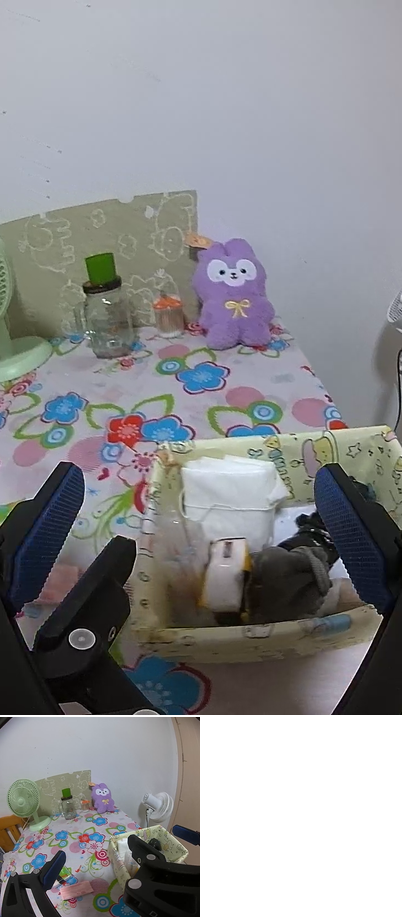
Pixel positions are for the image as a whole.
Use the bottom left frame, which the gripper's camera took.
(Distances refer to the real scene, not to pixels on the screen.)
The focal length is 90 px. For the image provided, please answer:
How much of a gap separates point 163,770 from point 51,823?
1160mm

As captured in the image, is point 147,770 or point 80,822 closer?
point 80,822

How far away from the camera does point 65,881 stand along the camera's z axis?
0.22 metres

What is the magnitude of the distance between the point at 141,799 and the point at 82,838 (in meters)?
0.71

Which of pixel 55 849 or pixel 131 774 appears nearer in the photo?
pixel 55 849

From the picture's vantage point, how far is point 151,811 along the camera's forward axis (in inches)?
28.93

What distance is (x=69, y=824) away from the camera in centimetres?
52.4

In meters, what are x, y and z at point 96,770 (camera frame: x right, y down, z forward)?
(-0.031, -0.340, 0.630)

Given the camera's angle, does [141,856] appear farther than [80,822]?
No

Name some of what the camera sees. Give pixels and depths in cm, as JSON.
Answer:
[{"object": "pink paper slip", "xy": [77, 889], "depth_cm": 19.8}, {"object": "pen", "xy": [63, 880], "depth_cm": 21.8}]

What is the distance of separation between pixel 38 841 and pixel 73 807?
0.28 meters

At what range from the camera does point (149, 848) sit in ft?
0.23

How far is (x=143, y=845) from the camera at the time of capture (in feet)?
0.26

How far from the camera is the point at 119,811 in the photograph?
0.62 meters

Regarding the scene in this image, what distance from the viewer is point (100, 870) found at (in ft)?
0.87

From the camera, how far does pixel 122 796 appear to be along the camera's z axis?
785 mm

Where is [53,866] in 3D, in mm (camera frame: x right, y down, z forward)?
(-48, 49, 78)

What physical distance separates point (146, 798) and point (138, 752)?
42.2 cm
